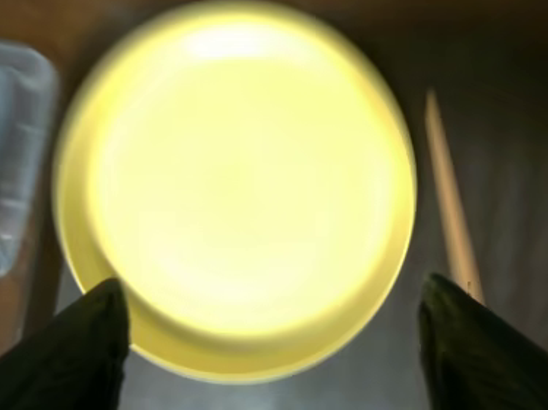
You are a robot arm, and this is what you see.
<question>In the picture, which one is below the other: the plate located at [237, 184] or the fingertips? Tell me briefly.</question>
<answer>In the picture, the fingertips are below the plate located at [237, 184].</answer>
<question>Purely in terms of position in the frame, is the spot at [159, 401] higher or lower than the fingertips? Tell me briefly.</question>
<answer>In the frame, the spot at [159, 401] appears lower than the fingertips.</answer>
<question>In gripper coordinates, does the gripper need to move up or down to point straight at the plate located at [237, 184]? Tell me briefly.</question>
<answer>Go down.</answer>
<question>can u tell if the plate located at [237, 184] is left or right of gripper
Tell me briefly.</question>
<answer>From what I can see, left.</answer>
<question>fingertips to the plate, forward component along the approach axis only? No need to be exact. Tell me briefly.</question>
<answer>About 15 cm.</answer>
